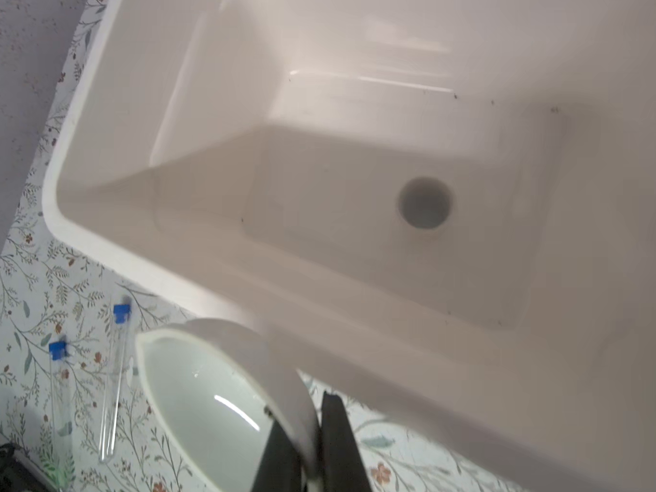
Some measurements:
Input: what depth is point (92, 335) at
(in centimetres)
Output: 38.8 centimetres
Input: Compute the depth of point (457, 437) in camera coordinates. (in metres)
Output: 0.111 metres
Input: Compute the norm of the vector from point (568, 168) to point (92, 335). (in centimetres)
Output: 51.9 centimetres
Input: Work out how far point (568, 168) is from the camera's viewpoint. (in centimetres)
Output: 26.2 centimetres
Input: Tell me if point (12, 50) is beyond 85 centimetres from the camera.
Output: no
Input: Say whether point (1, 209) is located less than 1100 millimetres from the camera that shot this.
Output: yes
